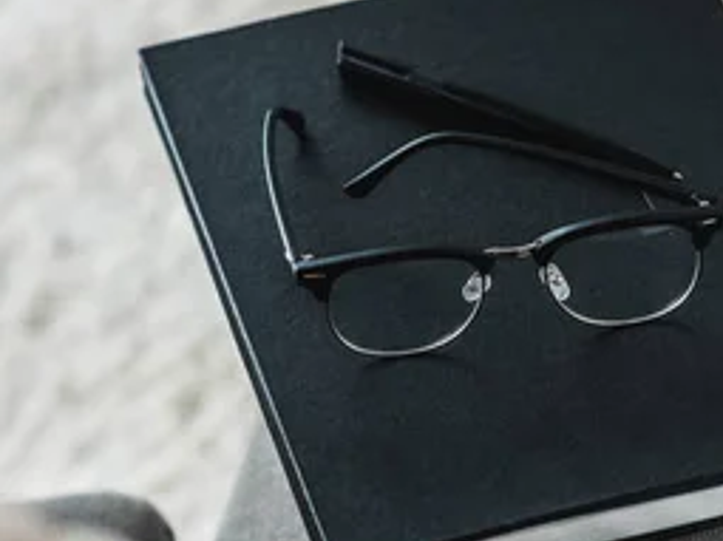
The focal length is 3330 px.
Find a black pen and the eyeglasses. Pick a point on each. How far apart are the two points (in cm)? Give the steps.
Black pen: at (489, 109), depth: about 115.0 cm
Eyeglasses: at (463, 276), depth: about 110.4 cm
Gap in the image plane: about 5.9 cm
Depth gap = 115.0 - 110.4 = 4.6 cm
Straight-line distance = sqrt(gap in the image plane^2 + depth gap^2) = sqrt(5.9^2 + 4.6^2) = 7.5 cm
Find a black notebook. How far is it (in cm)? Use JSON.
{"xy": [528, 366], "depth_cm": 108.5}
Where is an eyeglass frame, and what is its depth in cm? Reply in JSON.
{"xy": [483, 259], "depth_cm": 109.4}
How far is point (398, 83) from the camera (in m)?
1.155
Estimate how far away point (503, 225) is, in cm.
112.5
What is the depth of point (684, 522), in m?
1.061
